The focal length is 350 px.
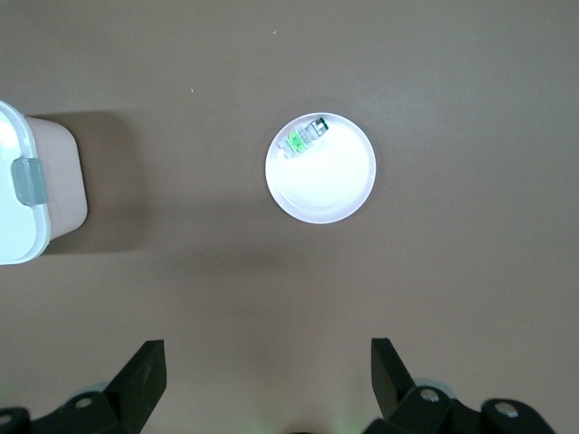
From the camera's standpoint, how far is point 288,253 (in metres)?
0.636

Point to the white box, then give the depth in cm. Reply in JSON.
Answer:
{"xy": [27, 181], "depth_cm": 48.1}

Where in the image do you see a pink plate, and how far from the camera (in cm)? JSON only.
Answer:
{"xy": [330, 185], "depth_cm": 60.3}

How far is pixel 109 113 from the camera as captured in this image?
24.16 inches

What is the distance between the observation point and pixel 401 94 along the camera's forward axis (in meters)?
0.569

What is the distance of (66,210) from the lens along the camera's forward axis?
57.4 centimetres

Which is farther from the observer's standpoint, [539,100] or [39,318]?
[39,318]

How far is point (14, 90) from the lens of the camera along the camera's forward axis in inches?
24.41

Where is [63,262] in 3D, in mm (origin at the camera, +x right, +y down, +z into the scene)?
(-444, 86, 676)

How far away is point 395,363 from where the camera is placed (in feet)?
0.407

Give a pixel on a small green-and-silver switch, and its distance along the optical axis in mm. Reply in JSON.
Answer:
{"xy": [303, 137], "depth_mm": 568}

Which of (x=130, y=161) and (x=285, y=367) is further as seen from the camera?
(x=285, y=367)

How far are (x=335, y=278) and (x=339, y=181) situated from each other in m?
0.178

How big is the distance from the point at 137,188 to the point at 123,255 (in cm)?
13.4

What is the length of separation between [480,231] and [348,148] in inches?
10.59

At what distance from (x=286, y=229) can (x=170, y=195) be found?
21.8cm

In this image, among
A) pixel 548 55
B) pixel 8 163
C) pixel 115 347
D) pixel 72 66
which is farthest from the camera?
pixel 115 347

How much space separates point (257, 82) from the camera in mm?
584

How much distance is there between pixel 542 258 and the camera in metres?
0.600

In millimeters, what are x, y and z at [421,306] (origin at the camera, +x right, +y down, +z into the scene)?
(235, 159, 634)
